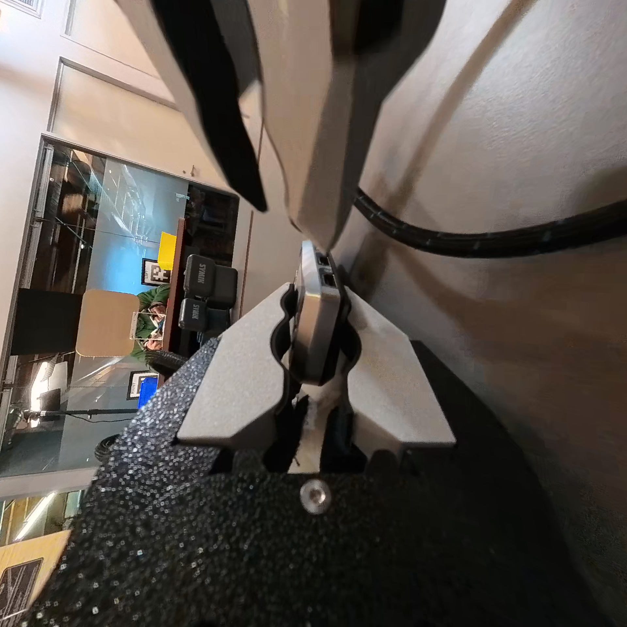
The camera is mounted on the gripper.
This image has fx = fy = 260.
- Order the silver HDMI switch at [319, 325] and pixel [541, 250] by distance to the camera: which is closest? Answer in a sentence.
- In the comparison between the silver HDMI switch at [319, 325] and pixel [541, 250], the closer to the camera is pixel [541, 250].
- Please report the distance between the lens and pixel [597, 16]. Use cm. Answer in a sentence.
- The range from the camera to pixel [597, 16] is 6.8 centimeters.
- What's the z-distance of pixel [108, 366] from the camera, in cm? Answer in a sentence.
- Pixel [108, 366] appears at a camera distance of 323.9 centimeters.
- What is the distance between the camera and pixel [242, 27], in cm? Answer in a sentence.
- The camera is separated from pixel [242, 27] by 7.7 centimeters.
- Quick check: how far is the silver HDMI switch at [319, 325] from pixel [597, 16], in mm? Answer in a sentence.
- The estimated distance from pixel [597, 16] to the silver HDMI switch at [319, 325] is 113 millimeters.
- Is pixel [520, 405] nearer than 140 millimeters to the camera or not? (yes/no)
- Yes
